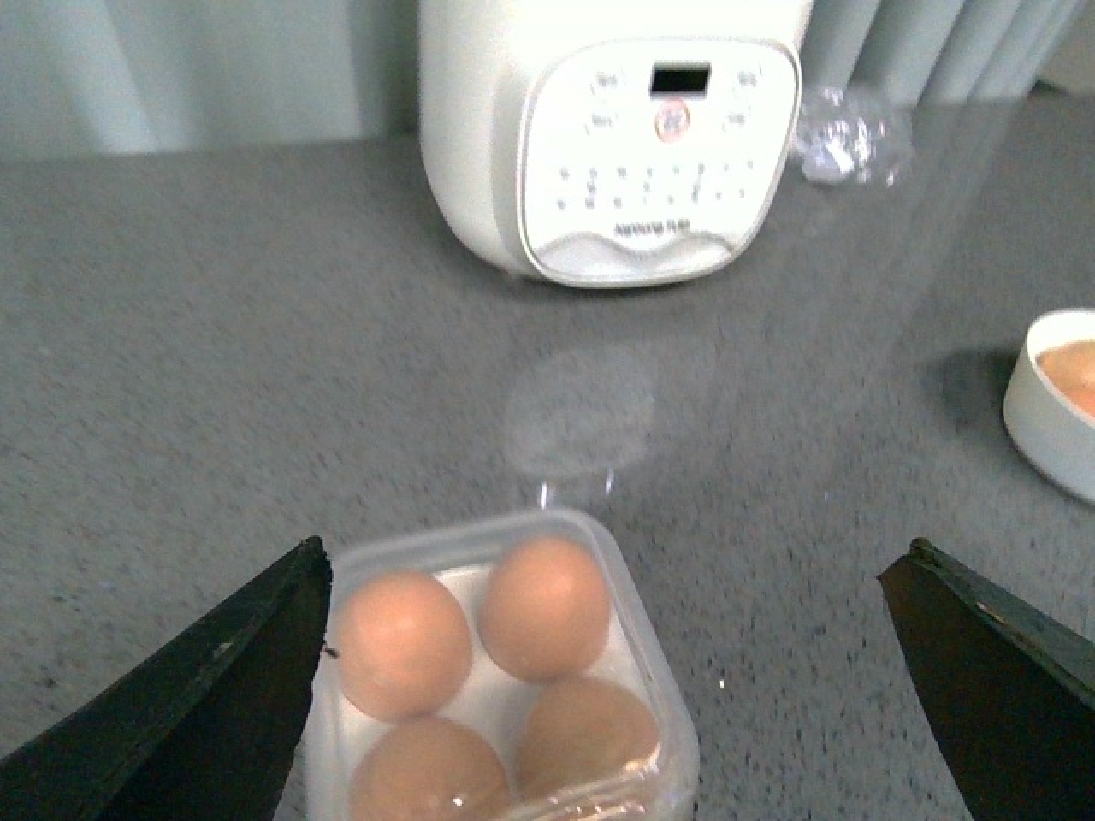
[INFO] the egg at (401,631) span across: 3.7 cm
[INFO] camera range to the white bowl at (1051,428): 32.3 cm
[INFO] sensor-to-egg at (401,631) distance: 18.8 cm
